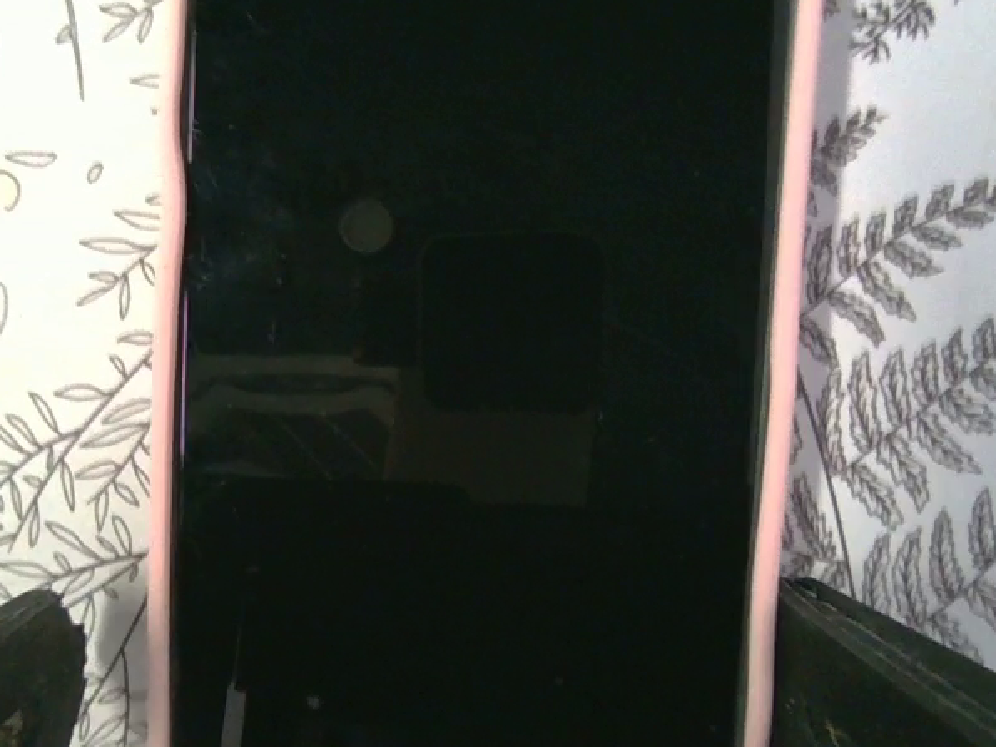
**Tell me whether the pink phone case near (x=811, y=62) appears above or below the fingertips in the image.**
above

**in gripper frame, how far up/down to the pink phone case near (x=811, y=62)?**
0.068 meters up

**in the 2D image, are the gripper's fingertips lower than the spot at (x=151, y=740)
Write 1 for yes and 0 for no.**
0

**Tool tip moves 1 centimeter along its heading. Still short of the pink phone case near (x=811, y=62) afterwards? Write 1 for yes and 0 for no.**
1

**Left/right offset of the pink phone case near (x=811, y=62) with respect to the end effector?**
0.048 meters to the right

